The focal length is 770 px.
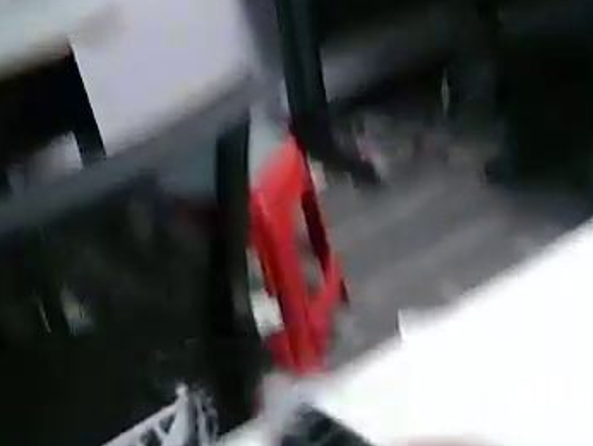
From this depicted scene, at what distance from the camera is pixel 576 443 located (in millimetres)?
459

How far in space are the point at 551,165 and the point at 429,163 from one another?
1.435ft

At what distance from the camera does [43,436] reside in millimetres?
574

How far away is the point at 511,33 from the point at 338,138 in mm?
794

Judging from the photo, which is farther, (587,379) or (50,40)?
(50,40)

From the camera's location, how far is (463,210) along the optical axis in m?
2.182

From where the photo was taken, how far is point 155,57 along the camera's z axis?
7.330 ft

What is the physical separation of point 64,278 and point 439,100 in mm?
2469

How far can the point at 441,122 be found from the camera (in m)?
2.664

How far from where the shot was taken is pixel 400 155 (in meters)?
2.521

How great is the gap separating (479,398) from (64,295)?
0.277 m

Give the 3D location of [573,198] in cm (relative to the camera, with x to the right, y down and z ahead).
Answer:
(73.4, -6.3, 213.2)

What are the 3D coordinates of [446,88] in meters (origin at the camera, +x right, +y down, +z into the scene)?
(0.512, -0.459, 2.742)

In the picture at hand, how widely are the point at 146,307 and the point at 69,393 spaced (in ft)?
0.286

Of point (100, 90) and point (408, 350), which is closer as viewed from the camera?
point (408, 350)

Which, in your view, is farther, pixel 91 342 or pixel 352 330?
pixel 352 330

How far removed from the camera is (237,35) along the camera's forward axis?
2.362 meters

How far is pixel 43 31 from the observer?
5.453ft

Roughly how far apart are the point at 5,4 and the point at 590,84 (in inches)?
55.91

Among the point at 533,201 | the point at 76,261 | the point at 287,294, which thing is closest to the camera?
the point at 76,261

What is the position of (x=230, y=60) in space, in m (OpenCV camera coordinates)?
(-0.202, -0.491, 2.380)

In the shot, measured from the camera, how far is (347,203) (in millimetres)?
2320

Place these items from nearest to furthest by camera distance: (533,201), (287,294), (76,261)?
1. (76,261)
2. (287,294)
3. (533,201)
